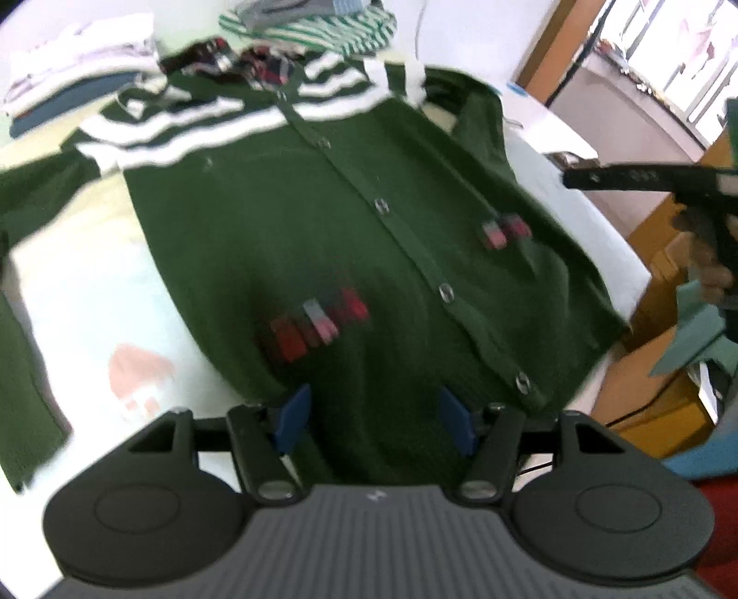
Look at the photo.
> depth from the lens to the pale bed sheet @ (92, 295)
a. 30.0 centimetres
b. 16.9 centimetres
b. 16.9 centimetres
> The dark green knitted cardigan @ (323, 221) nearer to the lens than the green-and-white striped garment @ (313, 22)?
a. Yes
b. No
a. Yes
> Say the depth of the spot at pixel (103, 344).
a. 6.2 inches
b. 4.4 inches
a. 6.2 inches
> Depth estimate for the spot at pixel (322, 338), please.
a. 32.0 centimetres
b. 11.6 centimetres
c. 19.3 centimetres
c. 19.3 centimetres
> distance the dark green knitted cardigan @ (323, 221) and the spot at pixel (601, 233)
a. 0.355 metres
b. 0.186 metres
a. 0.355 metres
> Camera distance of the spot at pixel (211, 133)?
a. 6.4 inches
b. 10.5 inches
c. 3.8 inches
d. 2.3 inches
b. 10.5 inches
